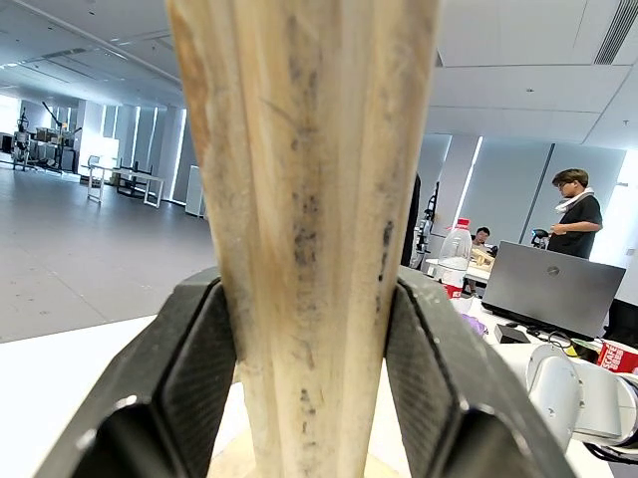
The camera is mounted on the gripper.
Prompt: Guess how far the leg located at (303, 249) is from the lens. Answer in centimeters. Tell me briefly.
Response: Roughly 6.4 centimetres from the viewpoint.

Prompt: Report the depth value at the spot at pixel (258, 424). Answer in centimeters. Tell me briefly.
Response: The camera is 9.3 centimetres from the spot at pixel (258, 424).

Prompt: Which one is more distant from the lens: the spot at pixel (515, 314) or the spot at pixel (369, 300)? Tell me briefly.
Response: That's the spot at pixel (515, 314).

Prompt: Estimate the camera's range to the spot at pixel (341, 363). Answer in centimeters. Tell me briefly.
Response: Close to 7.9 centimetres.

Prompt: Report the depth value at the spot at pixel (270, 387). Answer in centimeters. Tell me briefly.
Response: The spot at pixel (270, 387) sits about 8.5 centimetres away.

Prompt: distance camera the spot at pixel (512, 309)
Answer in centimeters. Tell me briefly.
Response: 104.9 centimetres or so.

